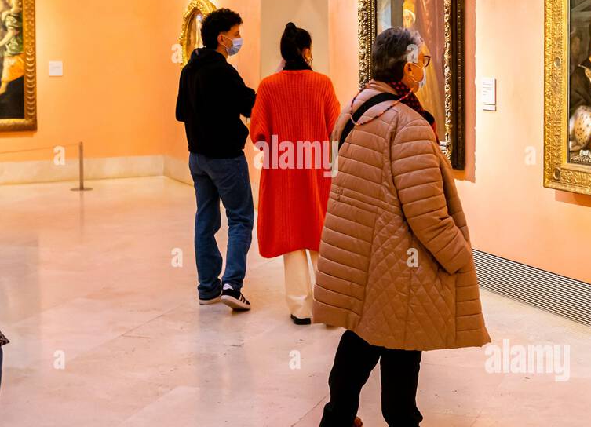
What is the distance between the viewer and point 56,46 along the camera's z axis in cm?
1752

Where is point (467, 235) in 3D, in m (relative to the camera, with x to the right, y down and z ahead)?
(0.83, 0.10, 5.36)

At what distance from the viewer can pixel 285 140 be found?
811 cm

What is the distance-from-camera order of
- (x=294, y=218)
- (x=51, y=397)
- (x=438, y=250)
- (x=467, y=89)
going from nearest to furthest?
(x=438, y=250) → (x=51, y=397) → (x=294, y=218) → (x=467, y=89)

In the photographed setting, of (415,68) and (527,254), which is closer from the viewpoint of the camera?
(415,68)

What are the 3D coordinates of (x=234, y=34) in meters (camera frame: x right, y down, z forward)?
(-0.48, -1.41, 8.72)

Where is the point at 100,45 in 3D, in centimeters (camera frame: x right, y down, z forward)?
(-317, -273, 1789)

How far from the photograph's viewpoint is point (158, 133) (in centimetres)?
1848

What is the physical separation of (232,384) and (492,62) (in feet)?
13.0

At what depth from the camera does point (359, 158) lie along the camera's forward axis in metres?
5.31

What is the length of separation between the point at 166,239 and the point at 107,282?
2294mm

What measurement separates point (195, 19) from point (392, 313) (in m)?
11.7

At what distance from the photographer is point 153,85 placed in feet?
60.4

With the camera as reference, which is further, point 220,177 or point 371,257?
point 220,177

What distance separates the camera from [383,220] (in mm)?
5240

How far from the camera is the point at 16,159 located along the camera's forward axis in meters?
17.4

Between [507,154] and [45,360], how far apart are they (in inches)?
164

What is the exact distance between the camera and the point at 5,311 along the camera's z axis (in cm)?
908

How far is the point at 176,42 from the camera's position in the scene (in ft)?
57.7

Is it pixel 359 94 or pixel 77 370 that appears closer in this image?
pixel 359 94

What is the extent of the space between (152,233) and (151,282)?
8.85ft

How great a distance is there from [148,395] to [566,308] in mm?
3542

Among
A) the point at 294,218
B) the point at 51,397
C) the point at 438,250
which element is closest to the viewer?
the point at 438,250
